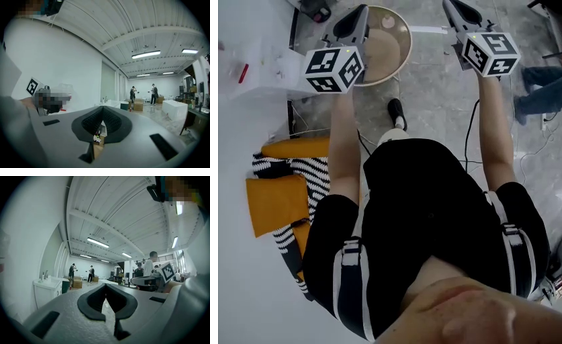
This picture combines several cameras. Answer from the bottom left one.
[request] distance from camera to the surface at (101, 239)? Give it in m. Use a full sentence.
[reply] From where the picture was taken, the surface at (101, 239) is about 2.043 m away.
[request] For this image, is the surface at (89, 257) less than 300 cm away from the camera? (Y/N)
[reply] N.
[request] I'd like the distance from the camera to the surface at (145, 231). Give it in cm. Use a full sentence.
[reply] In camera coordinates, the surface at (145, 231) has a depth of 159.3 cm.
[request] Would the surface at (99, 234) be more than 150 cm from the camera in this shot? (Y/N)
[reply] Y.
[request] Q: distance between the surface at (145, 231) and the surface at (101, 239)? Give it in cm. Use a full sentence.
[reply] The segment joining the surface at (145, 231) and the surface at (101, 239) has a length of 201.0 cm.
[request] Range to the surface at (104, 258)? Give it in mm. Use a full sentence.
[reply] The estimated depth of the surface at (104, 258) from the camera is 5544 mm.
